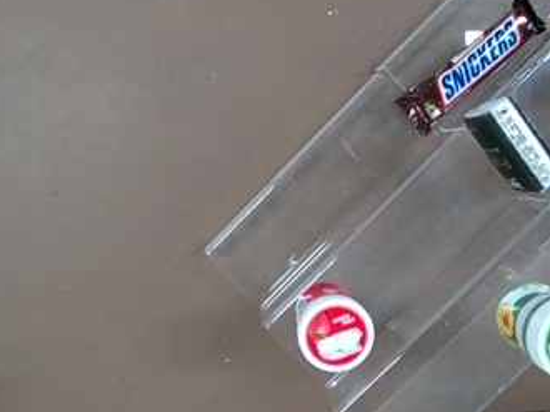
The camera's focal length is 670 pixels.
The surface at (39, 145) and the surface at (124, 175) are 8.2 centimeters apart.
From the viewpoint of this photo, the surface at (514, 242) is 61.1 centimeters away.
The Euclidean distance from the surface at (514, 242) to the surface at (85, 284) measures 40.3 centimeters.
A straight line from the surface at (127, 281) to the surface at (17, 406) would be 16.7 centimeters long.
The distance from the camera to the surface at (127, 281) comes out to 62.5 centimeters.
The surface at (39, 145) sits 61.6 centimeters from the camera.
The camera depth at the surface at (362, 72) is 61.3 centimeters.
